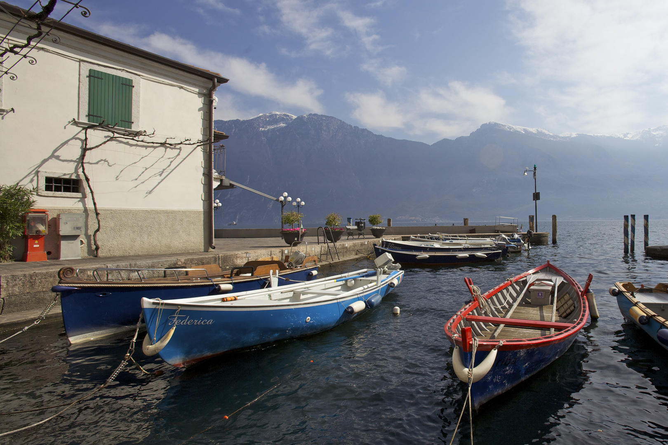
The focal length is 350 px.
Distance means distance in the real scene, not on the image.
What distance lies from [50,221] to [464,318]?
1192 centimetres

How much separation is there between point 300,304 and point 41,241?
859cm

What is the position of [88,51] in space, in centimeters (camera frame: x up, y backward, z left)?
(552, -1141, 794)

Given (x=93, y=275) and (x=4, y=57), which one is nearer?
(x=93, y=275)

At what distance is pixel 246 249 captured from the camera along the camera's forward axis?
15.8m

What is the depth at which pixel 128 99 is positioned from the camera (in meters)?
12.3

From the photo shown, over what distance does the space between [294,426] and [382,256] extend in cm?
831

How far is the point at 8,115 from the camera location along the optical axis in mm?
10188

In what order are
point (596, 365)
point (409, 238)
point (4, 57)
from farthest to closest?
point (409, 238)
point (4, 57)
point (596, 365)

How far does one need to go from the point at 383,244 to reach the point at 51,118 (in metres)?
15.5

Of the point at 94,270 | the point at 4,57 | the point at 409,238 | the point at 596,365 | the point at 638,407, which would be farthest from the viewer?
the point at 409,238

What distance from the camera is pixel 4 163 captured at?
10102 millimetres

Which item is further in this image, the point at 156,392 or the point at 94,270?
the point at 94,270

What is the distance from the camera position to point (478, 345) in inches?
165

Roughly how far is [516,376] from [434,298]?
676 centimetres

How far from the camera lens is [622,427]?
4488 millimetres

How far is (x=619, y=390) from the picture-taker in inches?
214

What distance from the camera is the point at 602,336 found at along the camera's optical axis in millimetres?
7750

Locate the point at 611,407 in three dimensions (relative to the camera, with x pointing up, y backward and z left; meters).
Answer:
(-2.60, -4.96, -3.90)

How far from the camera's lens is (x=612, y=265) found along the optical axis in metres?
19.7

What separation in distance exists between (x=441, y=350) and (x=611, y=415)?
9.00ft

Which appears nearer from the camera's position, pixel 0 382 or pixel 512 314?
pixel 0 382

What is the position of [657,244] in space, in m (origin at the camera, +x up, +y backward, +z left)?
(-2.37, -38.66, -35.43)
